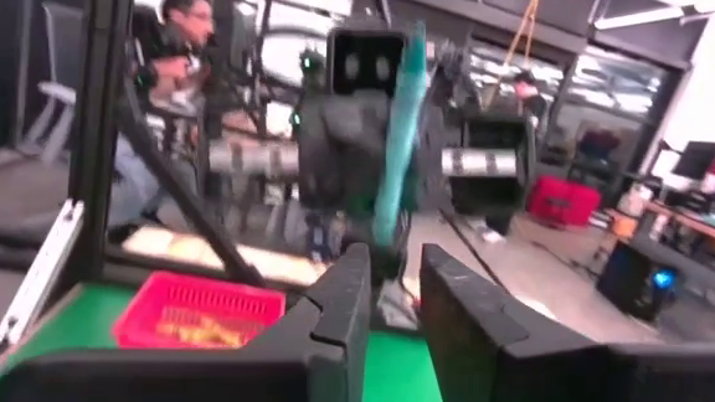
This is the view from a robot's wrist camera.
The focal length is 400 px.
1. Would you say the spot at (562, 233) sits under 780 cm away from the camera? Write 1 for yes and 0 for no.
1
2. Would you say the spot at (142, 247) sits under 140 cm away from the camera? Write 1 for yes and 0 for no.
1
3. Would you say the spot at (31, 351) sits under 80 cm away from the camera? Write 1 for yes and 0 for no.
1
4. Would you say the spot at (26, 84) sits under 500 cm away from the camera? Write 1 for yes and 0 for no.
1
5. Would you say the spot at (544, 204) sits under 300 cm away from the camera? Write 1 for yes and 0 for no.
0
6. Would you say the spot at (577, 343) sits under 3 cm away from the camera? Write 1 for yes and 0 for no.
0
